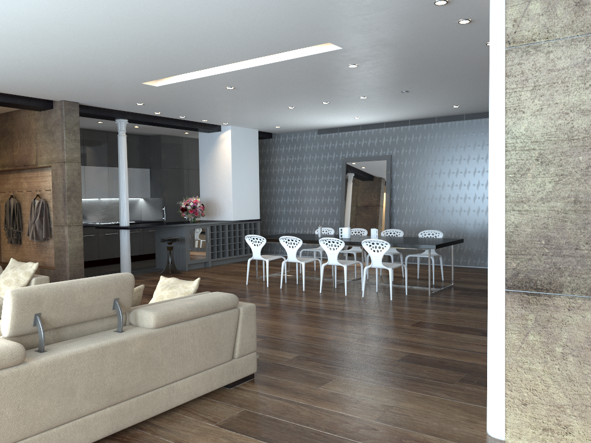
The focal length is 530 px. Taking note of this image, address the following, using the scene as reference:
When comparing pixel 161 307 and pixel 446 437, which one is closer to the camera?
pixel 446 437

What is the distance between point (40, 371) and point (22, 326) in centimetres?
28

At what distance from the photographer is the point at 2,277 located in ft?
18.8

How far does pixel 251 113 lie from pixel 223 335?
264 inches

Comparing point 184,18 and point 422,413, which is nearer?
point 422,413

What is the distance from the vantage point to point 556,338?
212cm

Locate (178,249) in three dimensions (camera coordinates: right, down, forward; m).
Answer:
(-2.35, 0.56, 10.60)

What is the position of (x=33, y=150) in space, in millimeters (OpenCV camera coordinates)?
(-4380, -1194, 8848)

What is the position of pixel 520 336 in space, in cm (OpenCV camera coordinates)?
(93, 48, 220)

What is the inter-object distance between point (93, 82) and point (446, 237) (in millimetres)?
7092

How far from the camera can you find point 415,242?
769 centimetres

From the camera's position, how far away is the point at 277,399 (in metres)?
3.71

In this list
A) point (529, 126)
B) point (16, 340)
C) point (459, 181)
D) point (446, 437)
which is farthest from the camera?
point (459, 181)

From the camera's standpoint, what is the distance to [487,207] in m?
10.1

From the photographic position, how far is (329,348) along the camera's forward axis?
16.1ft

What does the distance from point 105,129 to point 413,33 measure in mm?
8454

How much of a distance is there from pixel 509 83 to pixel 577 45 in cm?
27

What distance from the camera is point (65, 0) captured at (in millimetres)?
4194

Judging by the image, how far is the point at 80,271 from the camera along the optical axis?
337 inches

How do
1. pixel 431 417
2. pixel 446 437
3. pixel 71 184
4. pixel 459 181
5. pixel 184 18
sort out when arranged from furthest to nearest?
pixel 459 181, pixel 71 184, pixel 184 18, pixel 431 417, pixel 446 437

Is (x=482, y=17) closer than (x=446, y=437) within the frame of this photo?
No

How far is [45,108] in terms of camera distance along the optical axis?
8.41m

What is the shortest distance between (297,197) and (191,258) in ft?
10.7
